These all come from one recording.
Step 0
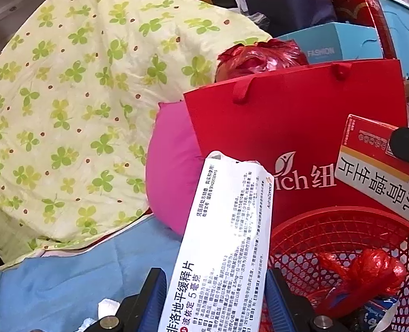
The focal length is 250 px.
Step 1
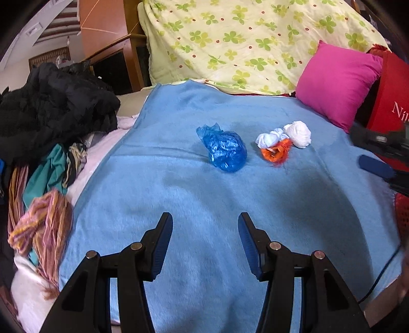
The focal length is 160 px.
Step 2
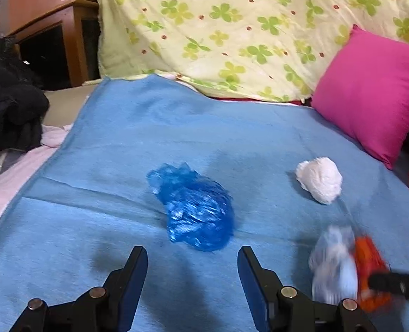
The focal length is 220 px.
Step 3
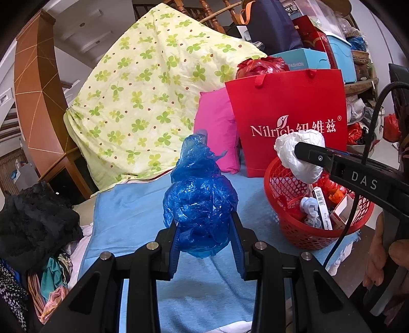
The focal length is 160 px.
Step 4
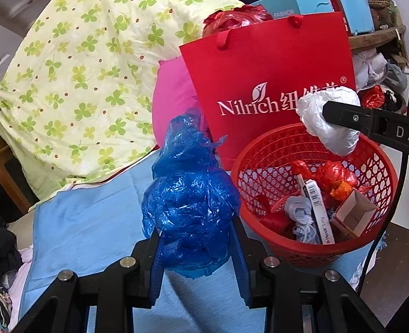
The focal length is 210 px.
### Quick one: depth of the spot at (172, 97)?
60.7 cm

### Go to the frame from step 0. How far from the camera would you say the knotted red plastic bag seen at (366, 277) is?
24.1 cm

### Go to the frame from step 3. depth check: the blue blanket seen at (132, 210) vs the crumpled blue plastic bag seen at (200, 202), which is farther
The blue blanket

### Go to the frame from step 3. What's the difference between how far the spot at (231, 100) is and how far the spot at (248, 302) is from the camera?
18.4 cm

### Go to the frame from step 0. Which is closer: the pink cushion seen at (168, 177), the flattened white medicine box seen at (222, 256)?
The flattened white medicine box

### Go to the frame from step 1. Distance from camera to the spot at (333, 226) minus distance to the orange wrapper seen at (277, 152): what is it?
-10.8 cm

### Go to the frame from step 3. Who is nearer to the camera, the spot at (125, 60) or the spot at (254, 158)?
The spot at (254, 158)

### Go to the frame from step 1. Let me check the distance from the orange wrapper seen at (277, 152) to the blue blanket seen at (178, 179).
18.6 cm

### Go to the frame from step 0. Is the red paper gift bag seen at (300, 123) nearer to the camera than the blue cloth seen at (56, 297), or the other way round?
The red paper gift bag

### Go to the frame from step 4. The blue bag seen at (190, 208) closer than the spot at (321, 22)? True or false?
True

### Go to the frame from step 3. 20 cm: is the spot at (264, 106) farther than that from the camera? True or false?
True

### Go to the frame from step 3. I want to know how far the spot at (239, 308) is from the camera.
20.9 cm

